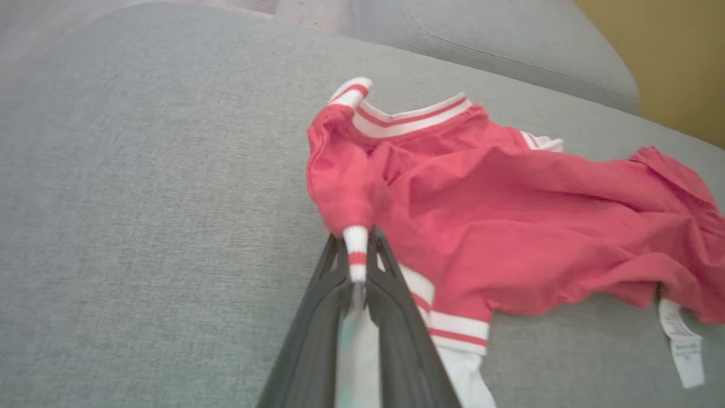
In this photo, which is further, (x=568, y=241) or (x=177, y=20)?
(x=177, y=20)

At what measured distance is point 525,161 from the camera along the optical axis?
194 mm

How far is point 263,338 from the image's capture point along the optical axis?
14.0 centimetres

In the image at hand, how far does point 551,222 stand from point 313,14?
1.160 metres

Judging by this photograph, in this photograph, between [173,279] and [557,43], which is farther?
[557,43]

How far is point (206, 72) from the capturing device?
0.234m

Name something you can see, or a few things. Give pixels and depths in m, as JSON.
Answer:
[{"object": "red-and-white striped cuff", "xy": [355, 254], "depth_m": 0.086}]

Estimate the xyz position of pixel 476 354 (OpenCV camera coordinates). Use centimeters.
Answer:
(6.0, 8.0, 15.0)

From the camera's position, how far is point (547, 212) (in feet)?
0.678

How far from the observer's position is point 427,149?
21.9 cm

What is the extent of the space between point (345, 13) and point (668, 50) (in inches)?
39.01

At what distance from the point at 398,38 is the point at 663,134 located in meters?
0.426

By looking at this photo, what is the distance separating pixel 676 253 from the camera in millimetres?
209

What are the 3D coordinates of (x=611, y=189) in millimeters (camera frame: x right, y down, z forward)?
(188, -11, 215)

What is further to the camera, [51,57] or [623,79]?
[623,79]

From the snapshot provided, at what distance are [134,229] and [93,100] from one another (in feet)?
0.392

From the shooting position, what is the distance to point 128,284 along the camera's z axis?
0.139 metres

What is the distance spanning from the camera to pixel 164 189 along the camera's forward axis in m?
0.169
